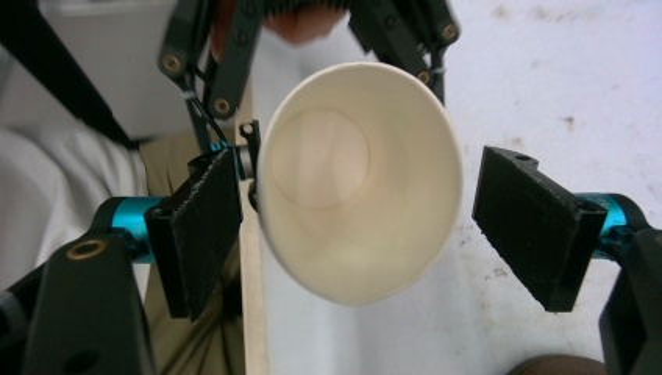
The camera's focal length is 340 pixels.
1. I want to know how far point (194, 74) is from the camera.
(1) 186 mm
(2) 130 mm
2
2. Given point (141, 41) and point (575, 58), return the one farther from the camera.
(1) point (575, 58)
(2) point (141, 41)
2
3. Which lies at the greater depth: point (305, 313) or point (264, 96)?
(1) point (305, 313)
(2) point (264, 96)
2
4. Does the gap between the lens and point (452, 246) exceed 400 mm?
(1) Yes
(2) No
2
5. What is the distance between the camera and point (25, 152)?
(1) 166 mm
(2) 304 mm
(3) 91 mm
2
